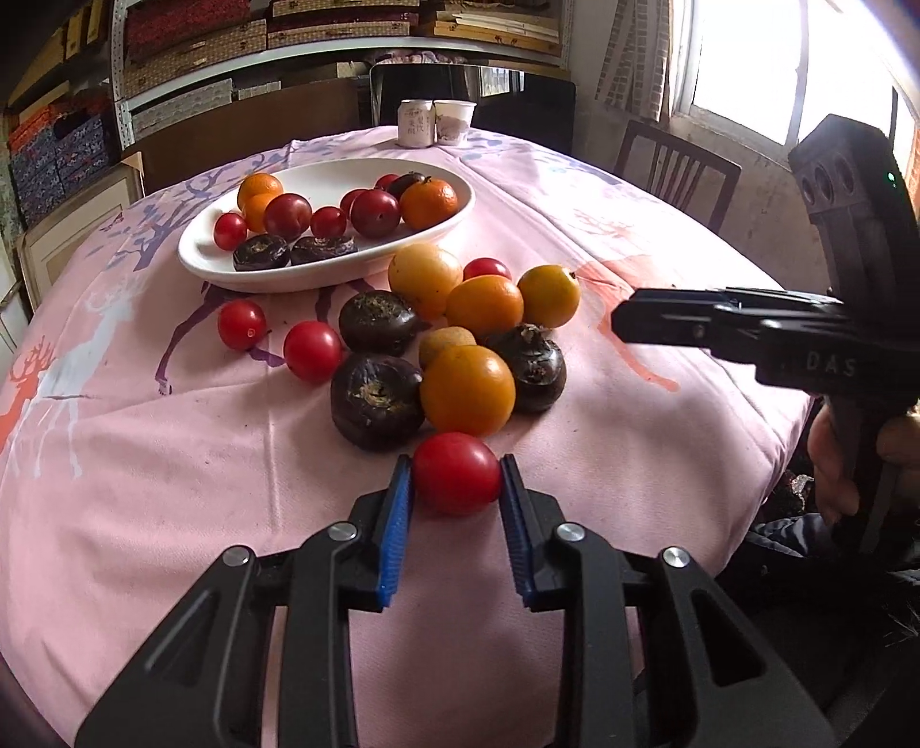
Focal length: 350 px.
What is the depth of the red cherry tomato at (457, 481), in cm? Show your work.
Physical span ≈ 2.9 cm
Edges: (453, 431), (460, 517)
Apparent span = √((460 - 453)² + (517 - 431)²) = 86 px
Distance = focal length · physical span / apparent span = 350 · 2.9 / 86 = 11.8 cm
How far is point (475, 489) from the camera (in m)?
0.108
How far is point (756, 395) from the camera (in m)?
0.163
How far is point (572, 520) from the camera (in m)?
0.118
